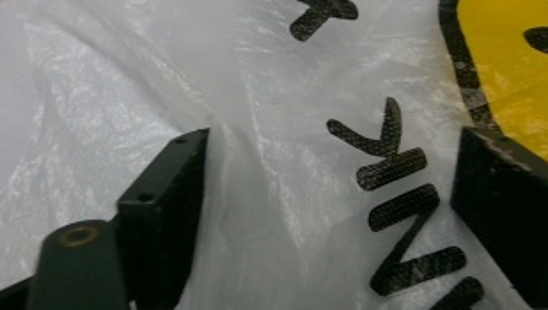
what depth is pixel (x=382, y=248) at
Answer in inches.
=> Somewhere near 3.4 in.
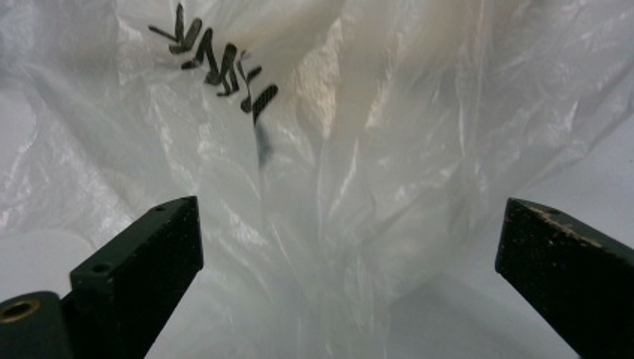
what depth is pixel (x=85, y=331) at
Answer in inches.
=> Somewhere near 2.3 in.
